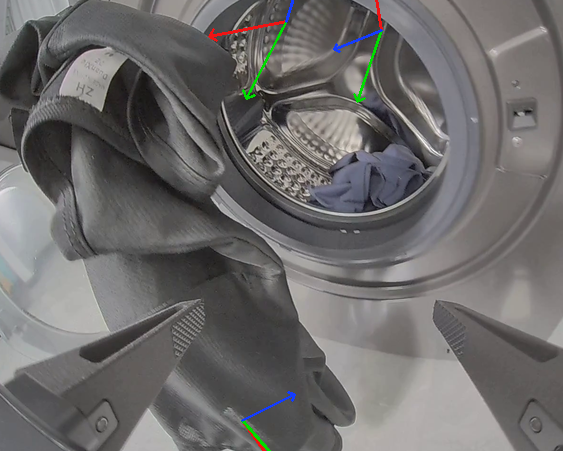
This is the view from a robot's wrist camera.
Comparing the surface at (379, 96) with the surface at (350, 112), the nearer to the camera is the surface at (379, 96).
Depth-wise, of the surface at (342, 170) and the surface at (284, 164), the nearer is the surface at (342, 170).
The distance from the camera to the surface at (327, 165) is fifty-three centimetres.
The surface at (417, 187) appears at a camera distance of twenty-nine centimetres.
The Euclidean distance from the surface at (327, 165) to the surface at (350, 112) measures thirteen centimetres.
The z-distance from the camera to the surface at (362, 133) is forty-eight centimetres.
